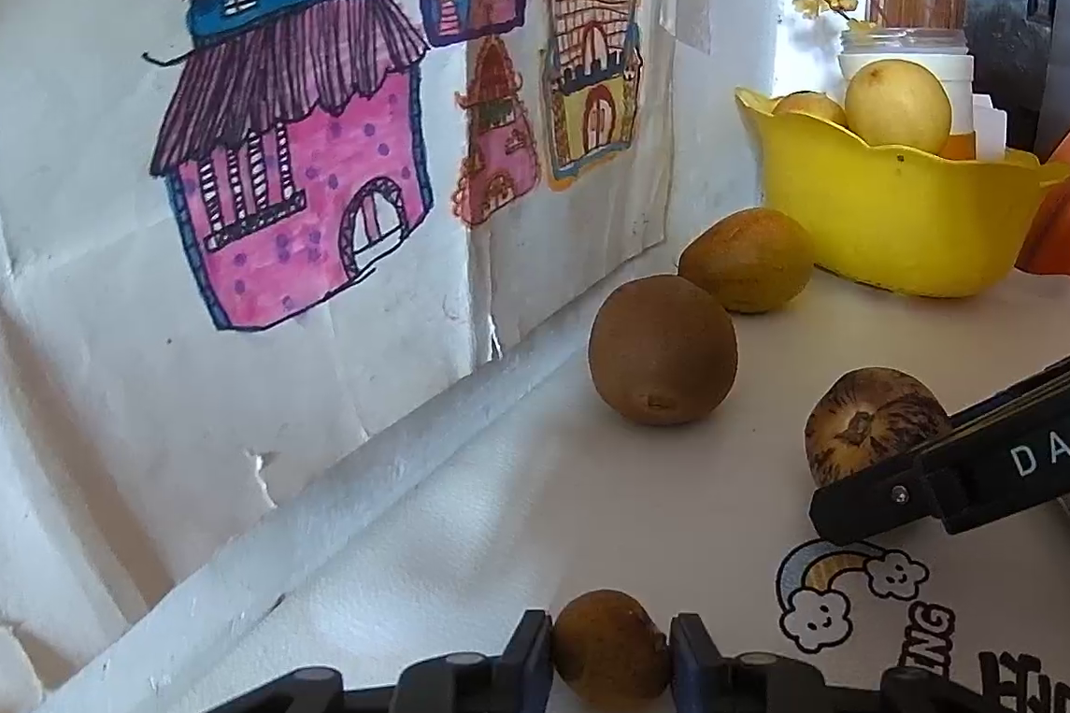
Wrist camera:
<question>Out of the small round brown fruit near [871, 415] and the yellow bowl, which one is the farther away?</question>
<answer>The yellow bowl</answer>
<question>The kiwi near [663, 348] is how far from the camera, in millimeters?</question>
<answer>Approx. 238 mm</answer>
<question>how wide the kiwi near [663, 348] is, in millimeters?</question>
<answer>Approx. 56 mm</answer>
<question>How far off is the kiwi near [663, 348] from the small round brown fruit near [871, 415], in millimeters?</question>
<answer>Approx. 76 mm</answer>
